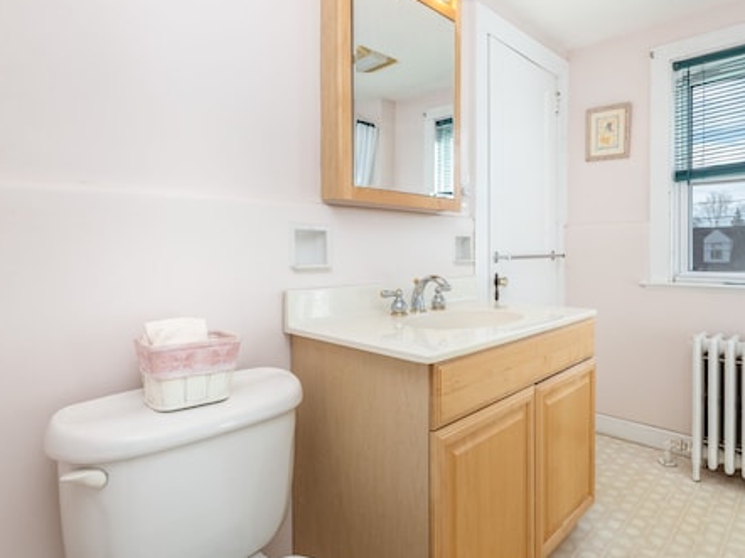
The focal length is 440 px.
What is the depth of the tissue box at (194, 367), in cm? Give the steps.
Endpoints: (135, 349), (239, 349)
Real size ~ 20.6 cm
Size in pixels = 239 - 135 = 104 px
Distance = focal length * real size / size in pixels = 440 * 20.6 / 104 = 87.2 cm
